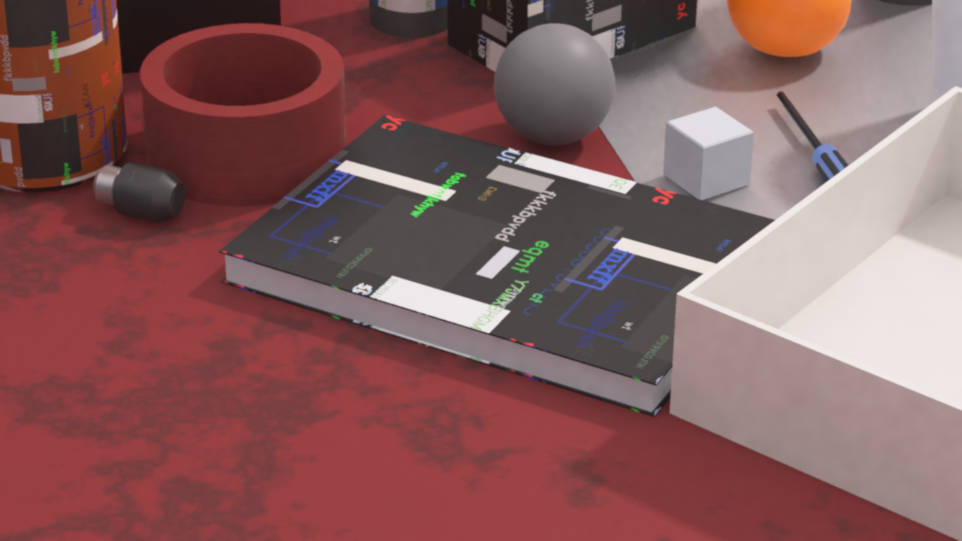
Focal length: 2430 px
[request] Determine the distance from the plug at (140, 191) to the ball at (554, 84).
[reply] 8 inches
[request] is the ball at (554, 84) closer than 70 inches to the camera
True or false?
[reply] true
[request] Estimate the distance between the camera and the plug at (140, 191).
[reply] 44 inches
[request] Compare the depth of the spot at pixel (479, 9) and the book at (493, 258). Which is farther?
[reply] the spot at pixel (479, 9)
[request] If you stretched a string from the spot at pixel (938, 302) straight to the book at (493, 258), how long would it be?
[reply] 8 inches
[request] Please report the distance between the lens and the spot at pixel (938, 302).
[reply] 42 inches
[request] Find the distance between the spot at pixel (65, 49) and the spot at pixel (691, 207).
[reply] 12 inches
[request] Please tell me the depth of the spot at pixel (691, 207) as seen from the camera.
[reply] 44 inches
